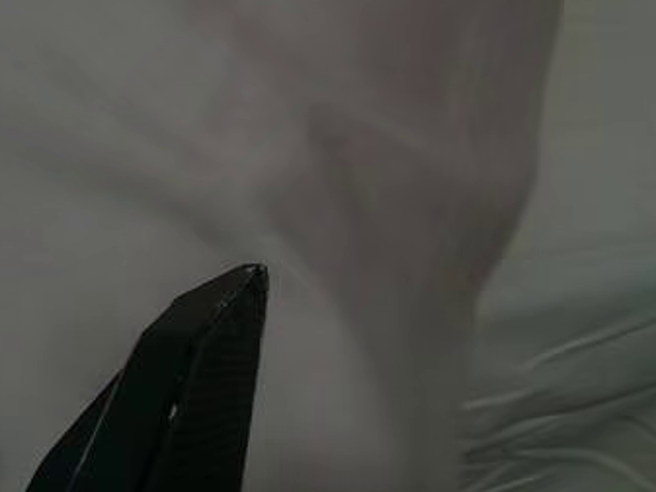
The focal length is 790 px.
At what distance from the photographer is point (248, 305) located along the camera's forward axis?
0.351 feet

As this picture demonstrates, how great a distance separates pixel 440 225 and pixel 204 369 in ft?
0.56

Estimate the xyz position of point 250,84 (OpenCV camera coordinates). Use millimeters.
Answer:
(-18, -37, 185)

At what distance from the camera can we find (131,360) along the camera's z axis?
0.09 meters

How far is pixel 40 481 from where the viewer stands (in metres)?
0.08

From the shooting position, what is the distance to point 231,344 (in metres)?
0.10

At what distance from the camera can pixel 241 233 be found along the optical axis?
163 mm

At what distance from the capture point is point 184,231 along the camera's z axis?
15.9cm

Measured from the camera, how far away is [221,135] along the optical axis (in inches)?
6.78

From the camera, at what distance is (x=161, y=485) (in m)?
0.08

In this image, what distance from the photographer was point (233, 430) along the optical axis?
9.9cm

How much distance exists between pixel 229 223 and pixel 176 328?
0.239 ft

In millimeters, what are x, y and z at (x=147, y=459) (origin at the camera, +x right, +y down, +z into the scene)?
(-16, 19, 77)

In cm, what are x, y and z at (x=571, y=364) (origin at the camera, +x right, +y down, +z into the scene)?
(8.9, 4.3, 28.6)
